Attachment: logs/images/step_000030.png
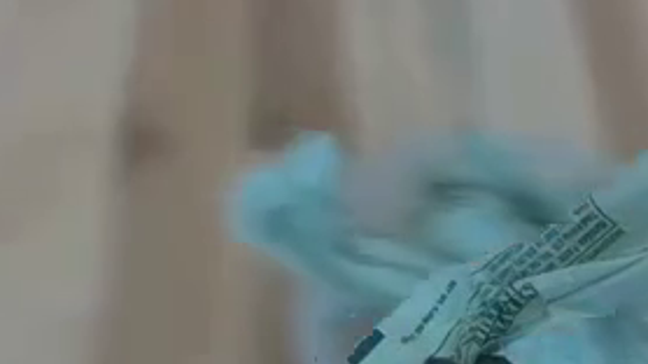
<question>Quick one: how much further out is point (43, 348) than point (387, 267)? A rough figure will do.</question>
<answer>approx. 46 millimeters</answer>
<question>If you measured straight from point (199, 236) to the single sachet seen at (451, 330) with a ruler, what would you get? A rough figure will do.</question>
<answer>approx. 105 millimeters</answer>
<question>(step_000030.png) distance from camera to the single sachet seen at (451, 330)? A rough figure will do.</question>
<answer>approx. 173 millimeters</answer>
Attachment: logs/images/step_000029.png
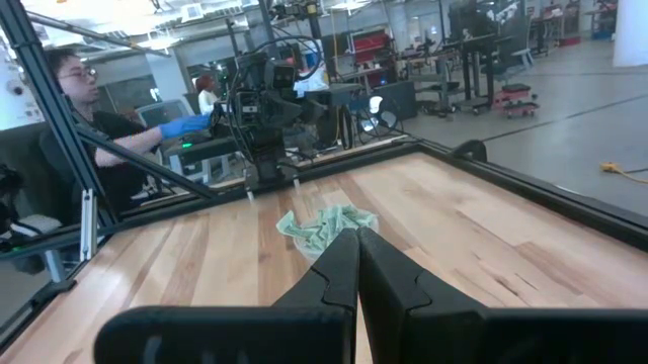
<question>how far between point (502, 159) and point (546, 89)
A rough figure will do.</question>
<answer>approx. 1804 millimeters</answer>
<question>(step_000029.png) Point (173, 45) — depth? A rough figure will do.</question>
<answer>approx. 4072 millimeters</answer>
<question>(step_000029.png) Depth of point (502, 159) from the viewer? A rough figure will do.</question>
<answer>approx. 2882 millimeters</answer>
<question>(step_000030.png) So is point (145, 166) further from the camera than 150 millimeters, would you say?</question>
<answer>yes</answer>
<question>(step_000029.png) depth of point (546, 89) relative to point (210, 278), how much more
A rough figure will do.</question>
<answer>approx. 3491 millimeters</answer>
